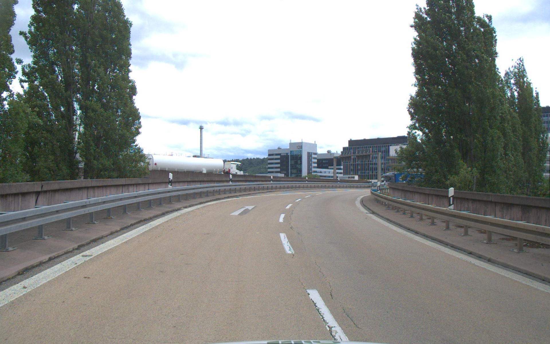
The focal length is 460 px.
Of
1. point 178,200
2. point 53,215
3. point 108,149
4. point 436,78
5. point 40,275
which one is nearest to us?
point 40,275

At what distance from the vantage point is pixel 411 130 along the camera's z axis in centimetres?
2961

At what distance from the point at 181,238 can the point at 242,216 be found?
19.2 feet

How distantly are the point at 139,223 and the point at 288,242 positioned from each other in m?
4.51

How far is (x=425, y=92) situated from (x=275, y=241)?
63.2 ft

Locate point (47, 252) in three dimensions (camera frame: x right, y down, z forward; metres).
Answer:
(-3.96, 1.35, 7.88)

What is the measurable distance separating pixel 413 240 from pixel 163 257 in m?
6.54

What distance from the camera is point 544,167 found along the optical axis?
6487 cm

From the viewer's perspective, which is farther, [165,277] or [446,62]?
[446,62]

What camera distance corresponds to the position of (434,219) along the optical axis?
49.2ft

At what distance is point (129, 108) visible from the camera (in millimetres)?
30980

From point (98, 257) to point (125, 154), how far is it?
24.0m

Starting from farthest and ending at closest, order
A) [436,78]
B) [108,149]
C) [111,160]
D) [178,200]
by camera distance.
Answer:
[111,160]
[108,149]
[436,78]
[178,200]

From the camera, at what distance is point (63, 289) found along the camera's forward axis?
19.0 ft

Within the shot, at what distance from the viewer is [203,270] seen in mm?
7229

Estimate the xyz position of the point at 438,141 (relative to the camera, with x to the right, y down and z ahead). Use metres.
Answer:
(9.45, -1.56, 27.47)

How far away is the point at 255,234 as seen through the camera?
11633 mm

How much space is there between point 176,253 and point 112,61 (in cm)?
2541

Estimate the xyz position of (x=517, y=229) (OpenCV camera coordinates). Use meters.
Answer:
(4.83, 1.17, 9.39)

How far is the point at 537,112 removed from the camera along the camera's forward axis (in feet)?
215

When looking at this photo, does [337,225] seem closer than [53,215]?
No

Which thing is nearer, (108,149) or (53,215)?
(53,215)

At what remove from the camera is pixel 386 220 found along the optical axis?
56.4ft
